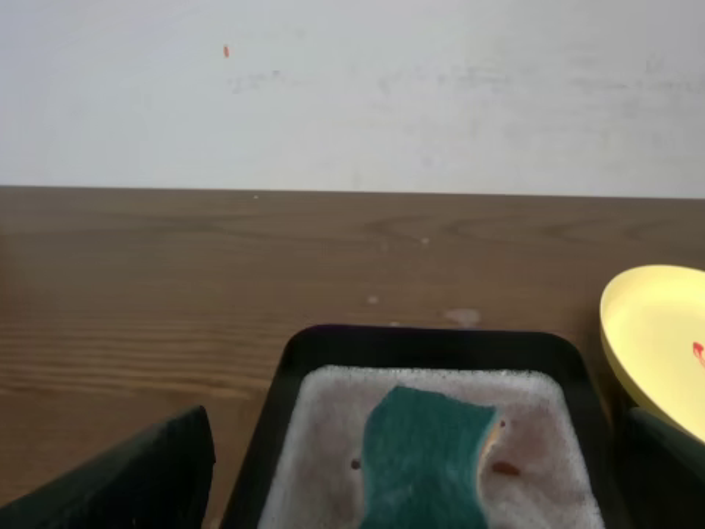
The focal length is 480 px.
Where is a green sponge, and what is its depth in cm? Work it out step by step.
Position in the image: (429, 431)
Edge pixels: (361, 455), (478, 465)
Size in the image = √((478 - 361)² + (465 - 455)²) = 117 px
Real size ≈ 6.2 cm
Distance from the camera = focal length · real size / size in the image = 480 · 6.2 / 117 = 25.4 cm
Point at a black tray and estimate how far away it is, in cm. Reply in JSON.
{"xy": [331, 344], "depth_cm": 32.4}
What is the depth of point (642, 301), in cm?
36.5
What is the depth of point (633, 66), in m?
0.53
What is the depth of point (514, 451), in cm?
27.9
